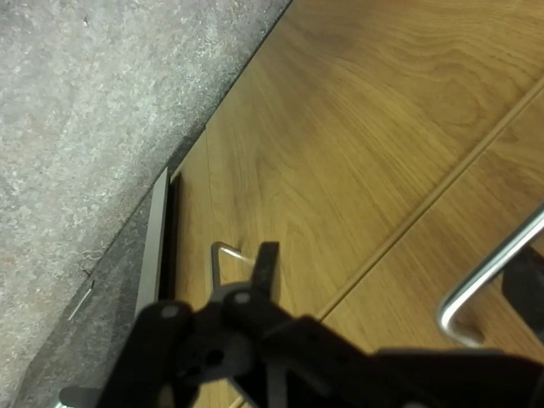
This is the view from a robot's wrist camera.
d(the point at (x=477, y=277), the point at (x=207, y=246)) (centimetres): 35
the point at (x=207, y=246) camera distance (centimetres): 48
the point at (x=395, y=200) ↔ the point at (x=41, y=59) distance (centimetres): 79
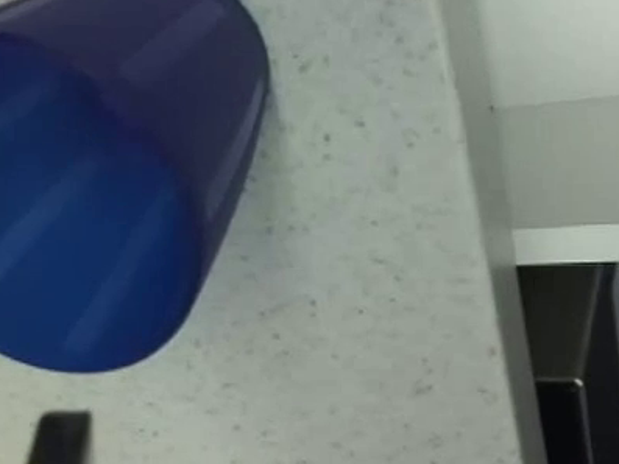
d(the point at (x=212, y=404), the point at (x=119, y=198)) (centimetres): 9
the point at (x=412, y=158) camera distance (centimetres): 28
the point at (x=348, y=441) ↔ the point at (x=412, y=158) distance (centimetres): 10
